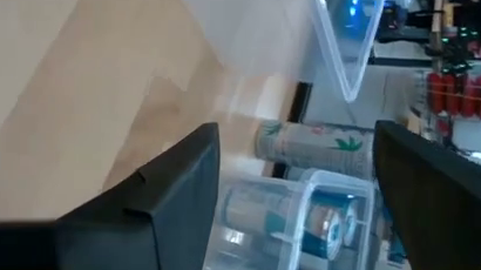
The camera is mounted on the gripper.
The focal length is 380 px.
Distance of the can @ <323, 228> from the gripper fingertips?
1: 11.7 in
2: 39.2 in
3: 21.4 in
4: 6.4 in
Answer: 1
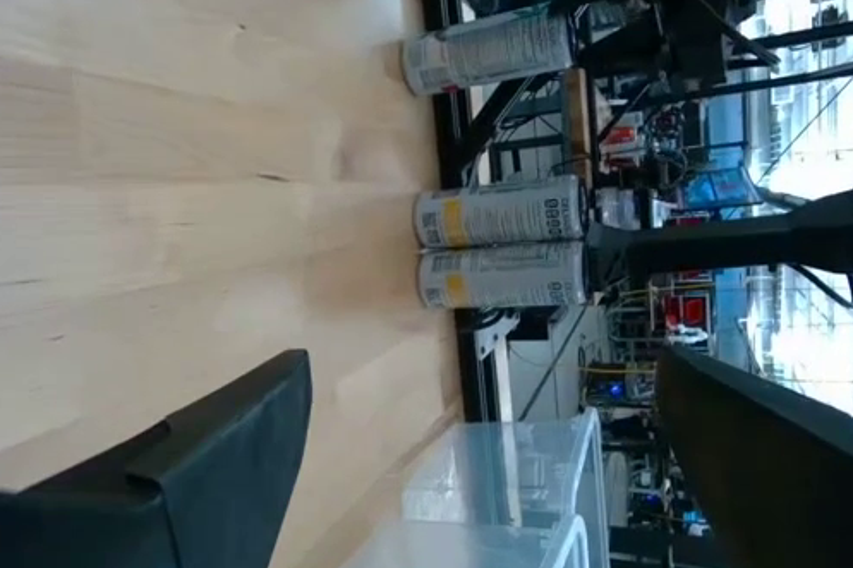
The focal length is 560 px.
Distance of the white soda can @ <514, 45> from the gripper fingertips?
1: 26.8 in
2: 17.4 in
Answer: 2
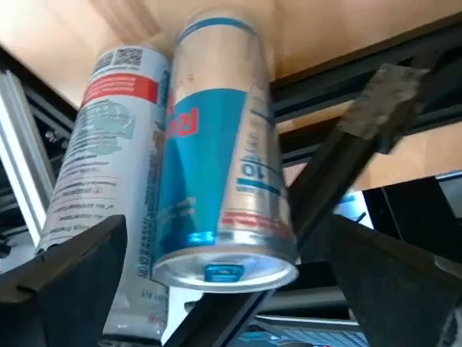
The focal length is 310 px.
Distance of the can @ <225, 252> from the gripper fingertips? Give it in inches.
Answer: 0.5 in
